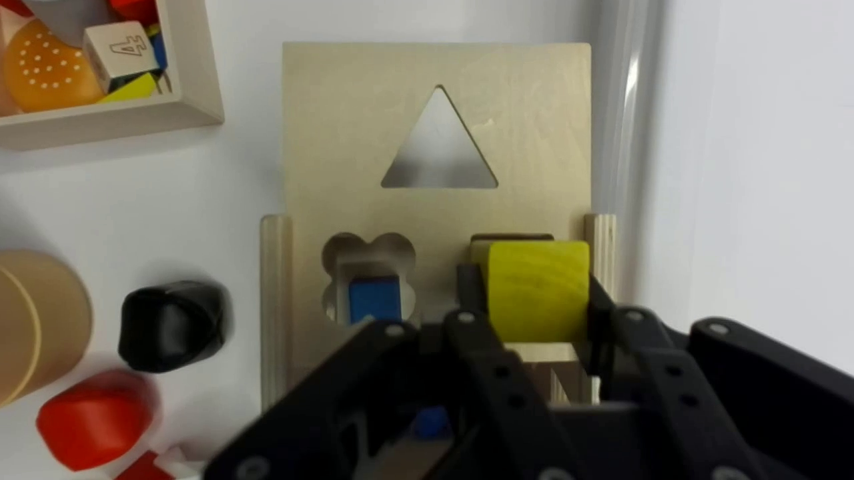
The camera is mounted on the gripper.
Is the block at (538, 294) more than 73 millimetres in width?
no

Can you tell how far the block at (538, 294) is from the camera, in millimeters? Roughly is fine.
I'd say 143 millimetres.

